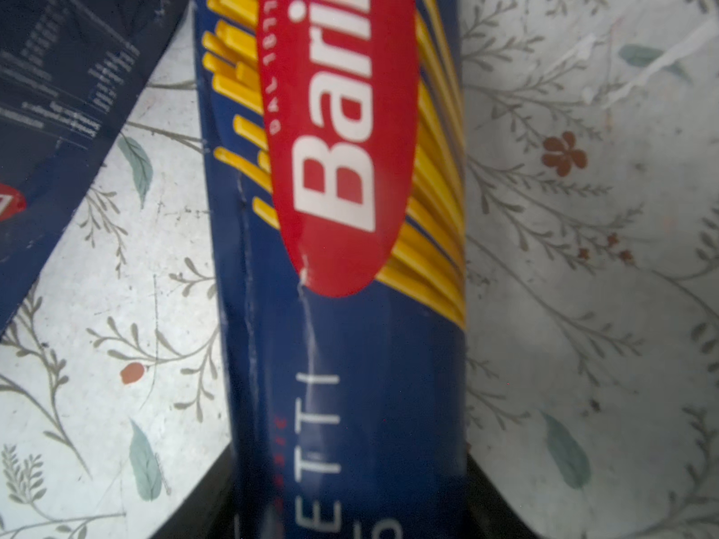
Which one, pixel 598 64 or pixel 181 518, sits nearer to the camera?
pixel 181 518

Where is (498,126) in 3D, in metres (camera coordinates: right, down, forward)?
(0.047, -0.046, 0.106)

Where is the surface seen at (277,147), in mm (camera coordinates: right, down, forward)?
(-16, -22, 56)

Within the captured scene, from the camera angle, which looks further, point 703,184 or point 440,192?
point 703,184

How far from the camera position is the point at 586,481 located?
0.108 metres

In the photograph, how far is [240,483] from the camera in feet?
0.200

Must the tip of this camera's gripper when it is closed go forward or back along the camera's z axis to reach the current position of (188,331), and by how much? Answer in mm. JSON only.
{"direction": "forward", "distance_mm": 19}

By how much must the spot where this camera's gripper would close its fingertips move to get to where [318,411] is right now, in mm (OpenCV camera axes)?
(-2, -25, -41)

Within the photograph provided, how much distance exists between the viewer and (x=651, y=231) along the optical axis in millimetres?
104

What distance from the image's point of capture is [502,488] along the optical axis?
10.9 centimetres

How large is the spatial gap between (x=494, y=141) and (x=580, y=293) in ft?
0.186

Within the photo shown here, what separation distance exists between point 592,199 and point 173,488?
18.3cm

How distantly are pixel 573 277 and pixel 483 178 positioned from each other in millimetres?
44

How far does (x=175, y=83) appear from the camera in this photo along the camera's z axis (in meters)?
0.112

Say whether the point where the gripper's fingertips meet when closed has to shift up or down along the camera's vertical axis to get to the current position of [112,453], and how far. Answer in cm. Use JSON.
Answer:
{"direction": "down", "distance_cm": 2.1}

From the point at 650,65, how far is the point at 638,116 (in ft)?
0.051

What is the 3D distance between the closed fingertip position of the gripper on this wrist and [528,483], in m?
0.068

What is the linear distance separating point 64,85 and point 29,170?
0.029 metres

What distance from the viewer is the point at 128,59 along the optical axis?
10.1 centimetres

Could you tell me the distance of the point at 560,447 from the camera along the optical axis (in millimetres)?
108

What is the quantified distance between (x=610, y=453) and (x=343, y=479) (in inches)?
4.12

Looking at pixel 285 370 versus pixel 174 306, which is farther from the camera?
pixel 174 306

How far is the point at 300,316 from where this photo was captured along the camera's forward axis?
5.4 centimetres

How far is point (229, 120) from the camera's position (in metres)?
0.060

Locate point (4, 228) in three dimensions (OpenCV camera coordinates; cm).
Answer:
(-12.2, -1.3, 9.8)
